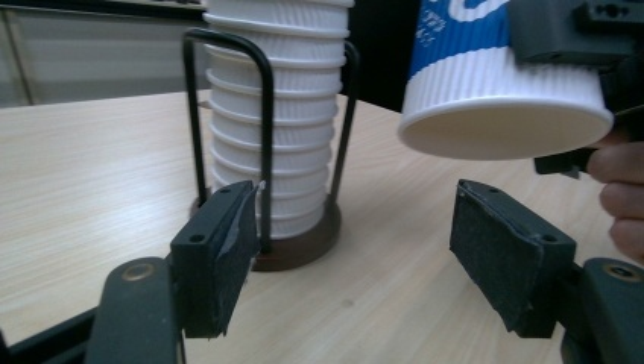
[request] Find the distance between the point at (x=400, y=320) and the camera.
1. 0.179 meters
2. 0.062 meters
3. 0.105 meters
4. 0.304 meters
[reply] 1
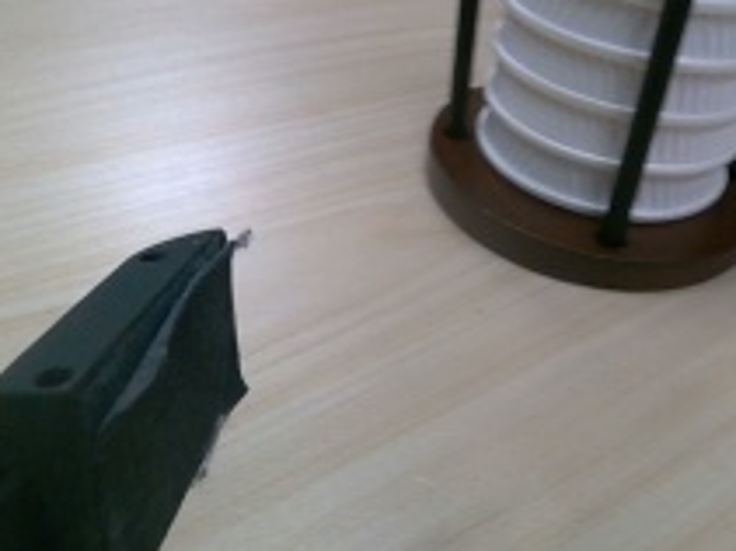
[request] Find the distance between the point at (x=218, y=462) and the camera.
1. 0.084 meters
2. 0.154 meters
[reply] 2
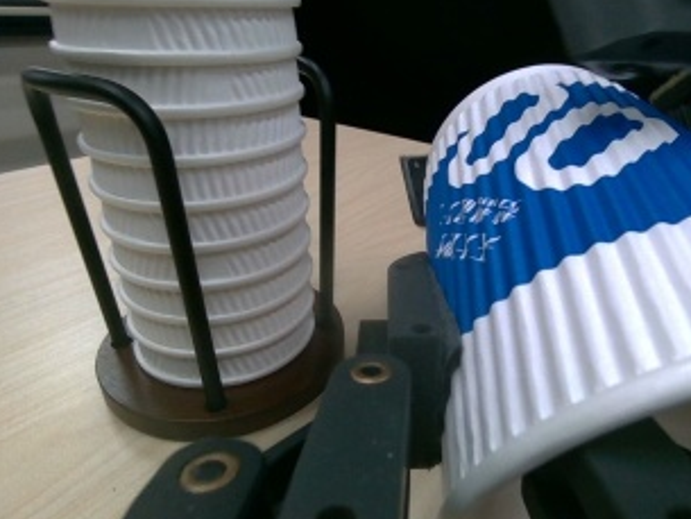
[request] Find the distance between the point at (x=531, y=177) and the camera.
1. 0.088 meters
2. 0.156 meters
[reply] 1
